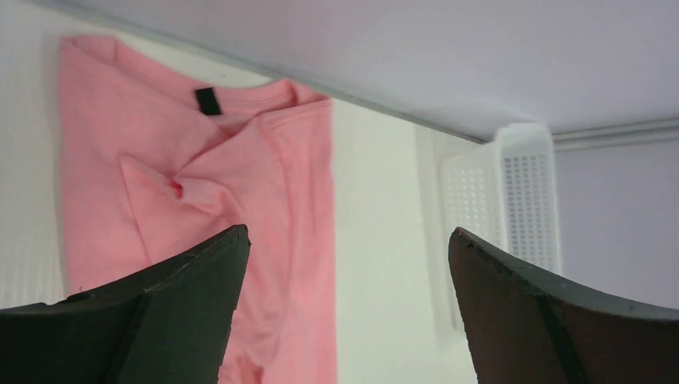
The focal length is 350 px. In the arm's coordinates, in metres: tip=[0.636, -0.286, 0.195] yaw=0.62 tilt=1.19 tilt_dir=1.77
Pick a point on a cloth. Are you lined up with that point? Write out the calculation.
Cloth: at (175, 174)
Spot straight below the gripper: (191, 237)
Error right in the picture: about -0.015 m
Error up in the picture: about 0.045 m
Picture right, in the arm's axes = (cos(yaw), sin(yaw)) = (cos(0.62), sin(0.62)) = (0.814, 0.581)
Picture up, in the arm's axes = (-sin(yaw), cos(yaw)) = (-0.581, 0.814)
Move = error right * picture right + error up * picture up = -0.015 * (0.814, 0.581) + 0.045 * (-0.581, 0.814) = (-0.038, 0.028) m
New position = tip + move = (0.636, -0.286) + (-0.038, 0.028) = (0.598, -0.258) m
Distance to move = sqrt((-0.038)^2 + 0.028^2) = 0.047 m
Lined up (within 0.02 m)? 0.047 >= 0.02, so no
